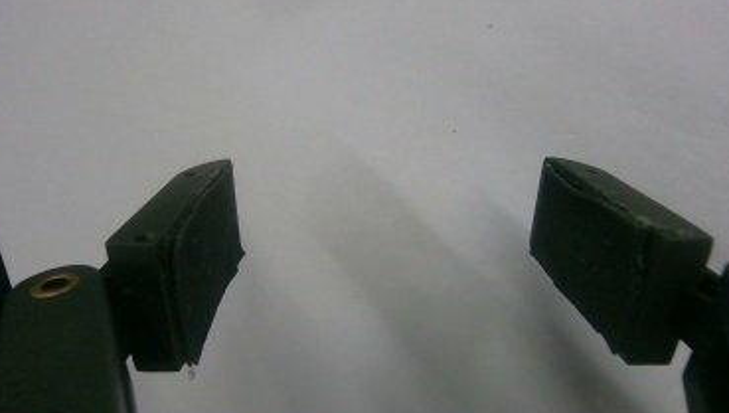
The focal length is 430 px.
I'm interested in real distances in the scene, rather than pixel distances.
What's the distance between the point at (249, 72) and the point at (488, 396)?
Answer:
about 13.6 centimeters
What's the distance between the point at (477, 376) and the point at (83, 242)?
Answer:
about 13.8 centimeters
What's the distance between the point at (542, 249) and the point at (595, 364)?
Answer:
about 3.1 centimeters
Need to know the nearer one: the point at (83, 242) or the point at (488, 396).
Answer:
the point at (488, 396)
